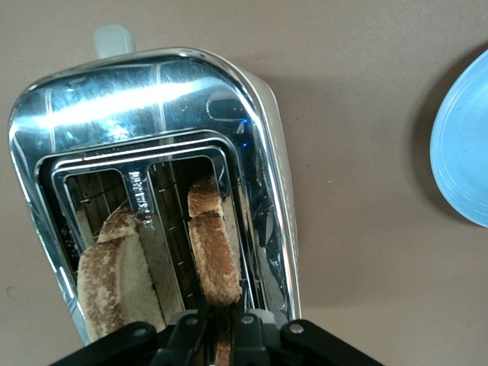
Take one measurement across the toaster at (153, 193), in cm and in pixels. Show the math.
True size ≈ 15.5 cm
Edge pixels: (137, 53), (168, 318)
Size in pixels = √((168 - 137)² + (318 - 53)²) = 267 px
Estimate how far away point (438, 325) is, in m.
0.37
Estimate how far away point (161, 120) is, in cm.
14.8
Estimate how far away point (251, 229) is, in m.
0.16
